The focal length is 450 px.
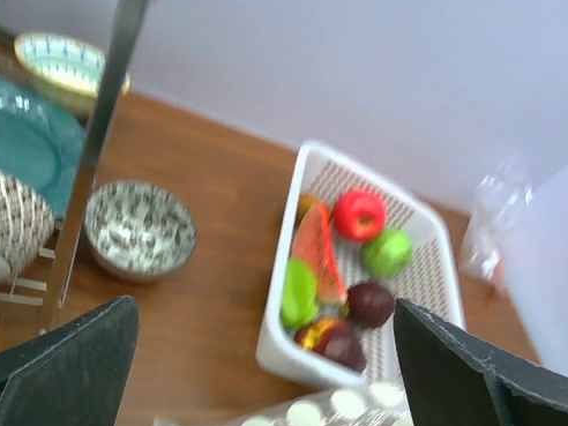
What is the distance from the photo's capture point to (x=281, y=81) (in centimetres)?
71.5

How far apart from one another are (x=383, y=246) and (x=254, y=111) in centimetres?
30.6

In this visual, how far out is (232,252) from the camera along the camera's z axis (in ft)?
1.919

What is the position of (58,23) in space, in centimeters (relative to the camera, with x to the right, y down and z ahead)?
(-30.1, -25.2, 61.0)

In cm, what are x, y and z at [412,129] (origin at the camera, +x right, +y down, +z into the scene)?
(23.2, -14.9, 81.5)

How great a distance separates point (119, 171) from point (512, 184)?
2.336ft

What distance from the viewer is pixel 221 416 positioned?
0.441 metres

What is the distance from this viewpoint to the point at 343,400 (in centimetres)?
37.5

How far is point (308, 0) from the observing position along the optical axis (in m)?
0.624

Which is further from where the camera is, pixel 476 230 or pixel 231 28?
pixel 476 230

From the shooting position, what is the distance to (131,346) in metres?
0.141

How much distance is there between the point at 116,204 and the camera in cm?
49.7

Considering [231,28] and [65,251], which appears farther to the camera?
[231,28]

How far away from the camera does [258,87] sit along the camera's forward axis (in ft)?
2.353

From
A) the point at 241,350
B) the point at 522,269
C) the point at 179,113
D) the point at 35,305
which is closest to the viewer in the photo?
the point at 35,305

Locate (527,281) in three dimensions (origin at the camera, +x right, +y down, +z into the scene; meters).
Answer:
(0.514, 0.144, 0.933)

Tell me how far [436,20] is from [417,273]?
0.372 meters

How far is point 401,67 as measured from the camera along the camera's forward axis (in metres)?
0.717

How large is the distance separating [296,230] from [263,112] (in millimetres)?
225

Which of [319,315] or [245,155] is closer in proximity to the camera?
[319,315]

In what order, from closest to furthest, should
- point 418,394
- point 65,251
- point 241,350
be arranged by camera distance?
point 418,394, point 65,251, point 241,350

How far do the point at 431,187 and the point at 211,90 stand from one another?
496 millimetres

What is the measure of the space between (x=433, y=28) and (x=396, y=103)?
0.134 metres
